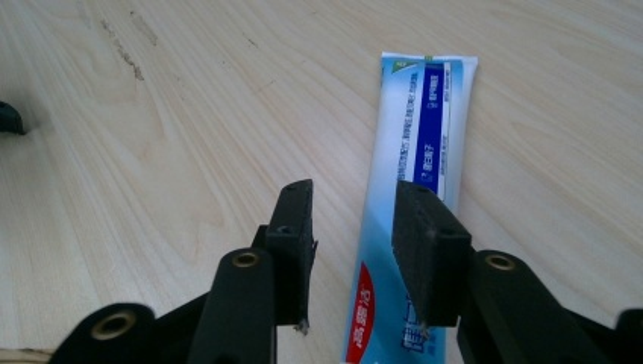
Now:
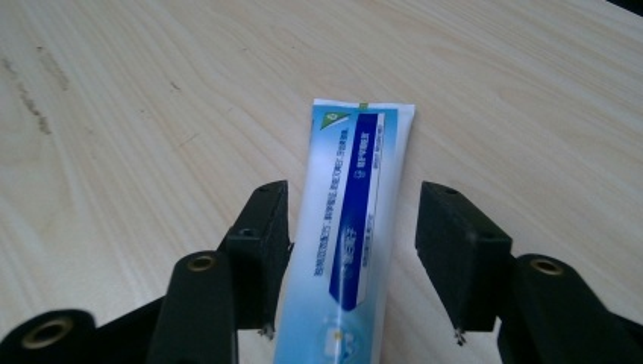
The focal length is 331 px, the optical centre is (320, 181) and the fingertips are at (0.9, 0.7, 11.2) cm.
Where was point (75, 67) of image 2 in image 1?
[162, 27]
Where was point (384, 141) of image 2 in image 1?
[452, 81]
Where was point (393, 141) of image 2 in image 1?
[460, 83]
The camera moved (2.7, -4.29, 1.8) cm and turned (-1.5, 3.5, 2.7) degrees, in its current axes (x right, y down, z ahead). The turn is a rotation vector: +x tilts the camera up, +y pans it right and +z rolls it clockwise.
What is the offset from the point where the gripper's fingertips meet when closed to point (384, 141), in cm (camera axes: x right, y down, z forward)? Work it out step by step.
Same point in image 1: (452, 81)
Lens distortion: small
Without the rotation = (452, 81) rotated by (1.5, -3.5, -2.7) degrees = (425, 68)
Disparity in y = 68 - 141 = -73 px
Pixels from centre = 68 - 181 = -113 px
Depth = (focal length * move down - pixels from centre * move ahead) / disparity = (331 * (-4.29) - (-113) * 1.8) / (-73) = (-1419.99 - (-203.4)) / (-73) = -1216.59 / (-73) = 16.7 cm
Right of the camera = (x - centre x) * depth / focal length = (384 - 320) * 16.7 / 331 = 3.2 cm
Down from the camera = (y - centre y) * depth / focal length = (141 - 181) * 16.7 / 331 = -2.0 cm
Offset = (right, down, depth) - fingertips = (3.2, -2.0, 16.7) - (0.9, 0.7, 11.2) = (2.3, -2.7, 5.5) cm
Would the fingertips close on that exact spot? no
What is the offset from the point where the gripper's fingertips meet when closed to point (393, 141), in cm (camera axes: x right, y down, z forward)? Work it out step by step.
Same point in image 1: (460, 83)
Lens distortion: small
Without the rotation = (460, 83) rotated by (1.5, -3.5, -2.7) degrees = (433, 70)
Disparity in y = 70 - 141 = -71 px
Pixels from centre = 70 - 181 = -111 px
Depth = (focal length * move down - pixels from centre * move ahead) / disparity = (331 * (-4.29) - (-111) * 1.8) / (-71) = (-1419.99 - (-199.8)) / (-71) = -1220.19 / (-71) = 17.2 cm
Right of the camera = (x - centre x) * depth / focal length = (393 - 320) * 17.2 / 331 = 3.8 cm
Down from the camera = (y - centre y) * depth / focal length = (141 - 181) * 17.2 / 331 = -2.1 cm
Offset = (right, down, depth) - fingertips = (3.8, -2.1, 17.2) - (0.9, 0.7, 11.2) = (2.9, -2.8, 6.0) cm
Would the fingertips close on that exact spot? no
